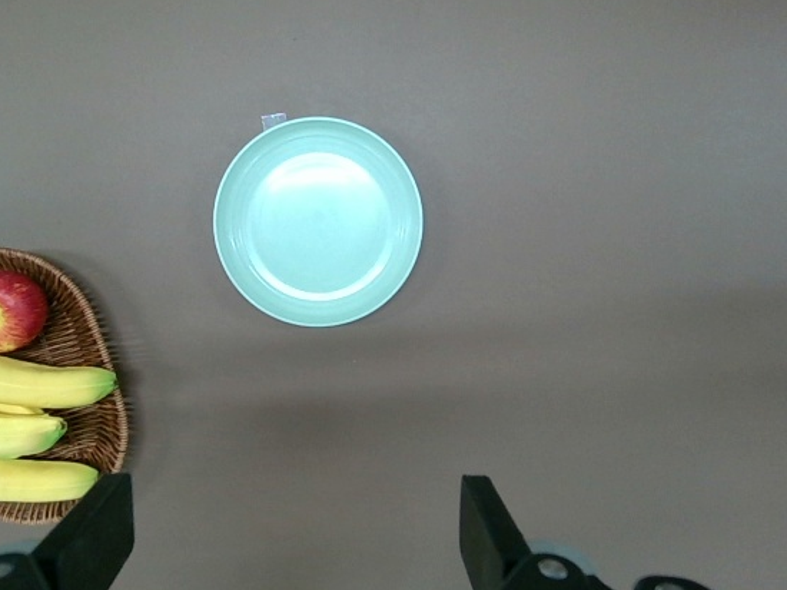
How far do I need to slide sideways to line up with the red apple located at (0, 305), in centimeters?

Relative to the jaws, the side-to-side position of the red apple located at (0, 305) is 29.1 centimeters left.

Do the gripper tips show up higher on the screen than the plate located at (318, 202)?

No.

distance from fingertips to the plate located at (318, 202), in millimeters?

The straight-line distance between the gripper tips and the plate located at (318, 202) is 398 millimeters.

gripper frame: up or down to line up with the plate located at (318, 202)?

In the gripper frame, the vertical direction toward the plate located at (318, 202) is up.

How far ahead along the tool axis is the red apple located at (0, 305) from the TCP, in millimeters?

The remaining forward travel before the fingers are even with the red apple located at (0, 305) is 335 millimeters.

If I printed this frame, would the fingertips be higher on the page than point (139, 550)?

Yes.

